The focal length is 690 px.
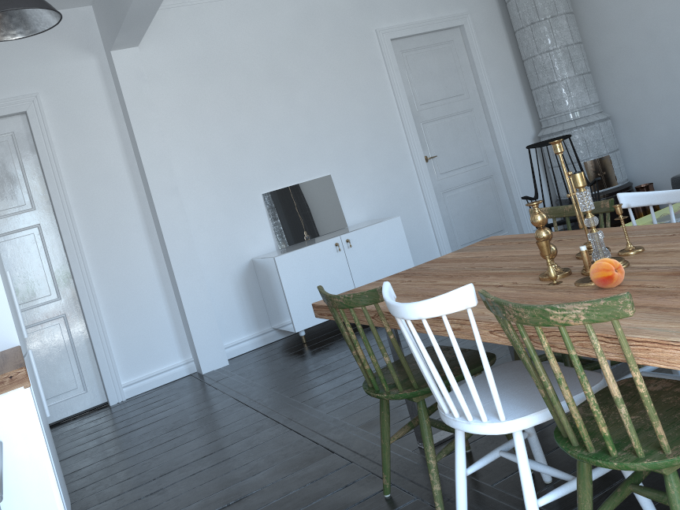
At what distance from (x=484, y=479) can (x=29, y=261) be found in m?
3.95

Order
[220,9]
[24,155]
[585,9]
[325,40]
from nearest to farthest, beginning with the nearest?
[24,155] < [220,9] < [325,40] < [585,9]

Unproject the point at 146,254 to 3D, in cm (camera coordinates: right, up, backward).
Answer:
(-156, 1, -558)

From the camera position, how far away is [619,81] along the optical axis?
6.90 m

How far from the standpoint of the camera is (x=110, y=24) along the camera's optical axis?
501 centimetres

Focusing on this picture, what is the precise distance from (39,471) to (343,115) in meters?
4.57

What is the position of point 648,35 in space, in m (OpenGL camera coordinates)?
(2.91, 2.07, -6.46)

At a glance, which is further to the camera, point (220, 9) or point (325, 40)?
point (325, 40)

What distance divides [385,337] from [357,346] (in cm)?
262

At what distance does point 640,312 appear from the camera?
1647 mm

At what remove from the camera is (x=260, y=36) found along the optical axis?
19.8 ft

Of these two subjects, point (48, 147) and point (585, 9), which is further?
point (585, 9)

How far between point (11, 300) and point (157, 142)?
2.47 m

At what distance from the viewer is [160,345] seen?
5615 millimetres

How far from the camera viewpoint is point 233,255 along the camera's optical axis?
5.90m

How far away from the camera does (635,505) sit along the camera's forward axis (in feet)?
7.34

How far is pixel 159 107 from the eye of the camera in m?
5.63

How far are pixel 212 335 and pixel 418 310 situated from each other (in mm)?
3877

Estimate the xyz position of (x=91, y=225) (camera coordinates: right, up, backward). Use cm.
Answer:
(-195, 23, -539)

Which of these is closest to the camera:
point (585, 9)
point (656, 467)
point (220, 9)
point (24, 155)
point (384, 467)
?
point (656, 467)

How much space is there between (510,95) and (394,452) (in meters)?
5.12

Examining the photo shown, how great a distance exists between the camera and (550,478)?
2497mm
